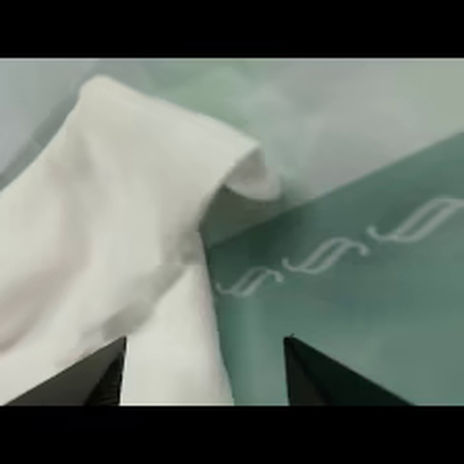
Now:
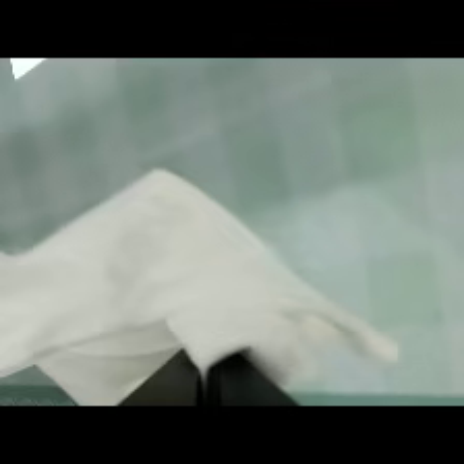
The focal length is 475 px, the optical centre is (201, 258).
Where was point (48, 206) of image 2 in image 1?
out of view
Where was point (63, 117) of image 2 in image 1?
out of view
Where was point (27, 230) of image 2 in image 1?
out of view
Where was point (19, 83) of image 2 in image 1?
out of view
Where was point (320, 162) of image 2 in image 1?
out of view
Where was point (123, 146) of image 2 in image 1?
out of view
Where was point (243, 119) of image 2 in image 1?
out of view
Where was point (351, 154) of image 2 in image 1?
out of view
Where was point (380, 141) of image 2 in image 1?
out of view
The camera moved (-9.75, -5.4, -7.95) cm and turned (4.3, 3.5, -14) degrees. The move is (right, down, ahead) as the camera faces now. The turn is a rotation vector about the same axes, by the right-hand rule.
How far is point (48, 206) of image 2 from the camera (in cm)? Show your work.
Match in image 1: out of view, so can't triangulate
Depth by eye ≈ 41.9 cm
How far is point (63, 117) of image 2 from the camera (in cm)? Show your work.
Match in image 1: out of view, so can't triangulate
Depth by eye ≈ 37.7 cm
